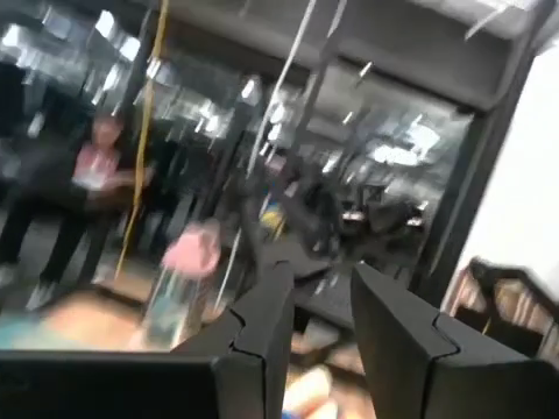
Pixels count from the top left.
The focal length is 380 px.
What's farther from the viewpoint: the spot at pixel (92, 200) or the spot at pixel (434, 208)?
the spot at pixel (434, 208)

The spot at pixel (7, 23) — depth? A rough figure will do.
3.3m

If I drew a straight line from the spot at pixel (7, 23) to the spot at pixel (425, 47), how long would it be? A rough figure will do.
3.7m

What distance is the spot at pixel (545, 75) from the camera at? A rough figure will do.
3.1m

Is the spot at pixel (425, 47) or the spot at pixel (211, 317) the nearer one?
the spot at pixel (211, 317)

